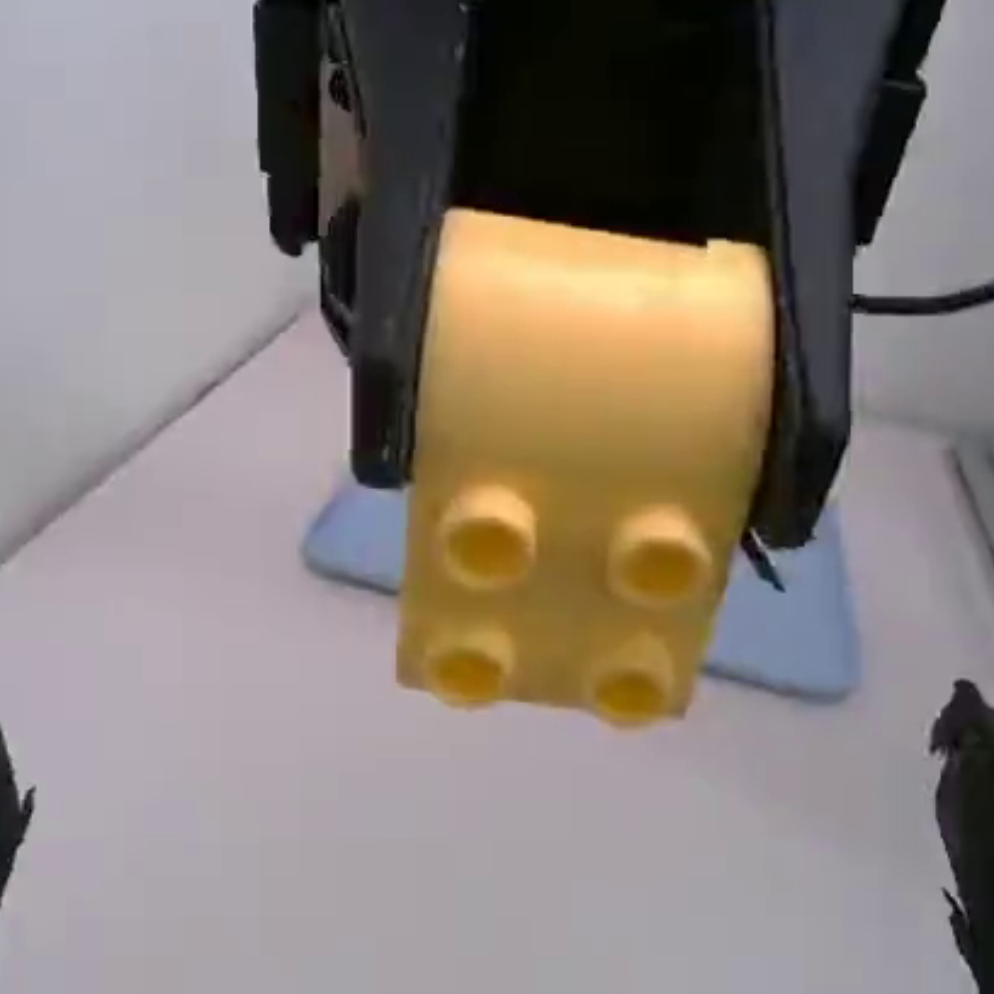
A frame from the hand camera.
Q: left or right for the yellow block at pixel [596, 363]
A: Right
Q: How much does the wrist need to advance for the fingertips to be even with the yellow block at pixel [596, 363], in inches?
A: Roughly 0.3 in
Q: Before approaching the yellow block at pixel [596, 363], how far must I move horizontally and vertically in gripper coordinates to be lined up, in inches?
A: Right: 0.4 in; up: 1.6 in
